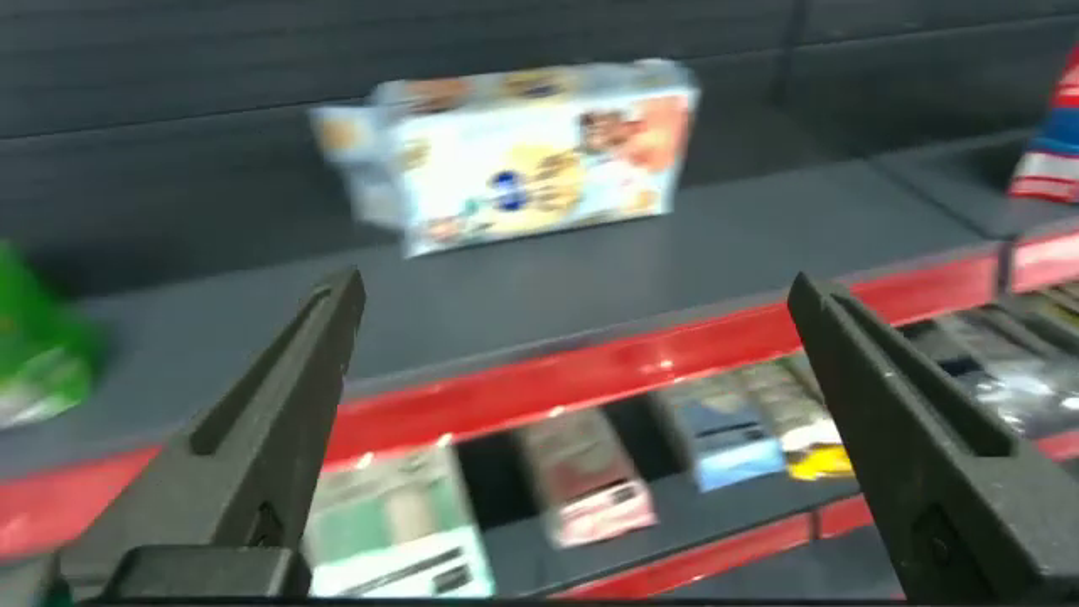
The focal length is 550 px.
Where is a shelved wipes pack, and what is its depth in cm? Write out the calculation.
Pixel: (513, 154)
Edges: (500, 72), (528, 235)
Size in pixels = √((528 − 500)² + (235 − 72)²) = 165 px
Physical size ≈ 11.6 cm
Depth = focal length × physical size ÷ size in pixels = 550 × 11.6 ÷ 165 = 38.7 cm
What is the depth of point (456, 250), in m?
0.42
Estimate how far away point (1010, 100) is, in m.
0.61
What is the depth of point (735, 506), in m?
0.71
